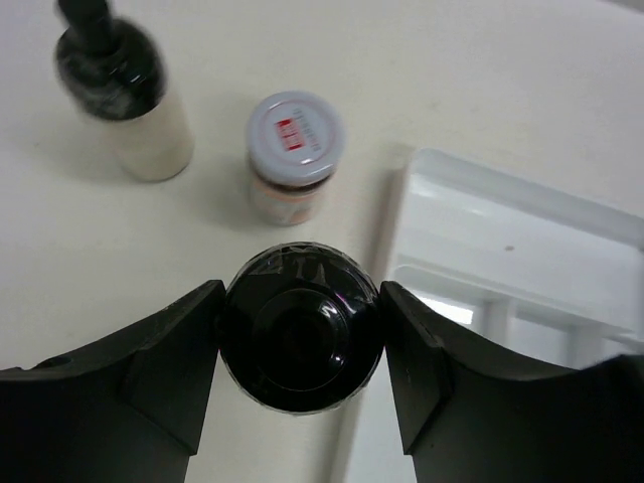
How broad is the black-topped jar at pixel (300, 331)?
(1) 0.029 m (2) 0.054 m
2

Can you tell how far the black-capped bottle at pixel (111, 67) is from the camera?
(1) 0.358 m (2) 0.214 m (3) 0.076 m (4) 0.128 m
2

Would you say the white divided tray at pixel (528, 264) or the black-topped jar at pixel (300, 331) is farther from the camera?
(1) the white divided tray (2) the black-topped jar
1

